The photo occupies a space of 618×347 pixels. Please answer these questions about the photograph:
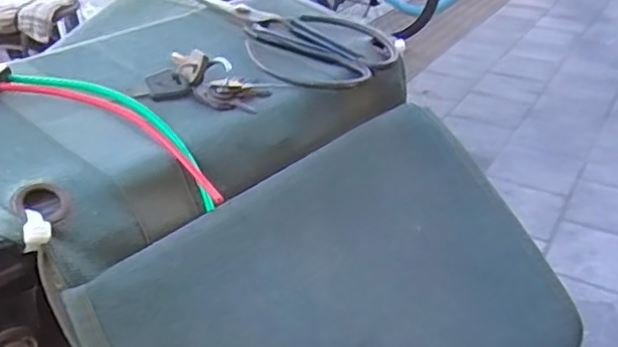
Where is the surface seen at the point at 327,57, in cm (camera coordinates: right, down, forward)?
(1.3, -8.4, 45.4)

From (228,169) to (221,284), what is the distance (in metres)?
0.069

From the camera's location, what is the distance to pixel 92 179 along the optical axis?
309 millimetres

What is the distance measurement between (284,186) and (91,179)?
0.127 metres

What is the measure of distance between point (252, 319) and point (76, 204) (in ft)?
0.374

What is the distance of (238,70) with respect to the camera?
1.418 feet

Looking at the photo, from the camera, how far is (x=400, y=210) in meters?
0.455

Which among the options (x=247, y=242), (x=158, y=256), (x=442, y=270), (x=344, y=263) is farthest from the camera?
(x=442, y=270)

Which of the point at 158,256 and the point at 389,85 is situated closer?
the point at 158,256

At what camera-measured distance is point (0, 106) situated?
1.169 feet

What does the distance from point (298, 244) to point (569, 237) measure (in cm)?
147.7

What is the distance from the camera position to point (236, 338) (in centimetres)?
33.6

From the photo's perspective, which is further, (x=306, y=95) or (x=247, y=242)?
(x=306, y=95)

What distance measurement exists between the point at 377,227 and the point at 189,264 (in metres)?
0.158

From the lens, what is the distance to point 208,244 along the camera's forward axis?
0.340m

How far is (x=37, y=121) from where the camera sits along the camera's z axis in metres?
0.348

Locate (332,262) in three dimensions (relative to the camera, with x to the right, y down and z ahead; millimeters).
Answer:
(15, 57, 403)

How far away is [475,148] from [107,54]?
6.619 ft

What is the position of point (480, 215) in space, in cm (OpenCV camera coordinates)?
(13.1, 3.2, 48.1)

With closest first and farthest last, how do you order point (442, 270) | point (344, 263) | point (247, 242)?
point (247, 242)
point (344, 263)
point (442, 270)

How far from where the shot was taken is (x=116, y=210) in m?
0.310

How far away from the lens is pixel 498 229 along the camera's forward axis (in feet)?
1.584

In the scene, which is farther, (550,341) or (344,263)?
(550,341)
